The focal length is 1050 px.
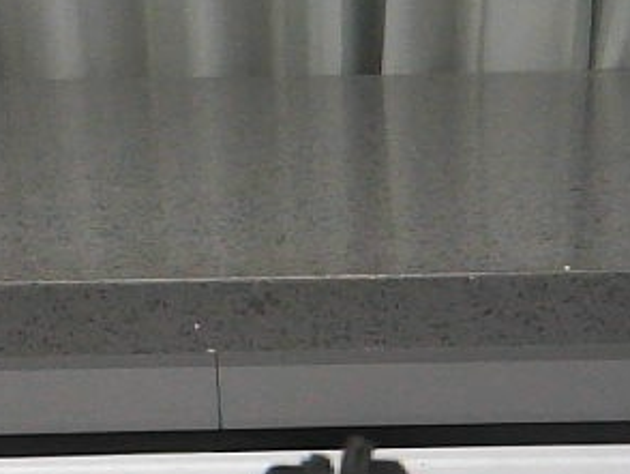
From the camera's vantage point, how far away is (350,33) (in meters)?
1.126

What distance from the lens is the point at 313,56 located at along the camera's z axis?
1142 millimetres

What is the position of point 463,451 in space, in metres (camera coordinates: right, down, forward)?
(0.076, 0.110, 0.531)

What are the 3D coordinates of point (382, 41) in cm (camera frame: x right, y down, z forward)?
(7.3, -20.9, 114.0)

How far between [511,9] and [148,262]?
2.267 feet

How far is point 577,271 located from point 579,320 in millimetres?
25

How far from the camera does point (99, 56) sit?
1141 millimetres

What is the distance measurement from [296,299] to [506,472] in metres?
0.134

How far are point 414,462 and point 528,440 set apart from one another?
2.74 inches

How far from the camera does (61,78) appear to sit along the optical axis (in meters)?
1.144

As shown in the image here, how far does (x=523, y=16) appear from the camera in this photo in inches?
43.56

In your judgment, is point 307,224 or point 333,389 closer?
point 333,389

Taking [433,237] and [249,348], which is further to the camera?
[433,237]

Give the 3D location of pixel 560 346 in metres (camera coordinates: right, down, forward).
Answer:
(0.121, 0.054, 0.512)

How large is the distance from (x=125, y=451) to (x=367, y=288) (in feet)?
0.523

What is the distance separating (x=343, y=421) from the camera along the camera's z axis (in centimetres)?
54.4

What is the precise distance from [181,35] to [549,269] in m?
0.728

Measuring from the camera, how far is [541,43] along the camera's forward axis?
3.647 ft

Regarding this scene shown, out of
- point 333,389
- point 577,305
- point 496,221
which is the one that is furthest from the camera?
point 496,221

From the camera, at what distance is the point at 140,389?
0.537 meters

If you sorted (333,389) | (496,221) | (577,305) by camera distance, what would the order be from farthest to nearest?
(496,221), (333,389), (577,305)

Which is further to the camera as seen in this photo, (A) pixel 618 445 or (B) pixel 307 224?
(B) pixel 307 224

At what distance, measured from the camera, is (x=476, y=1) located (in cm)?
112.6
